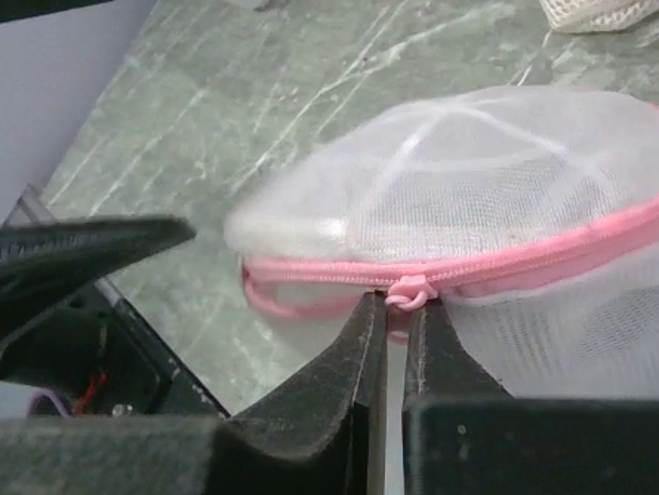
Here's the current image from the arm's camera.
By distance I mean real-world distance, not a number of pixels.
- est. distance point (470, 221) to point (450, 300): 0.020 m.
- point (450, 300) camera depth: 0.138 m.
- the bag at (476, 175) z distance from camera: 0.158 m.
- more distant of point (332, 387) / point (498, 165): Point (498, 165).
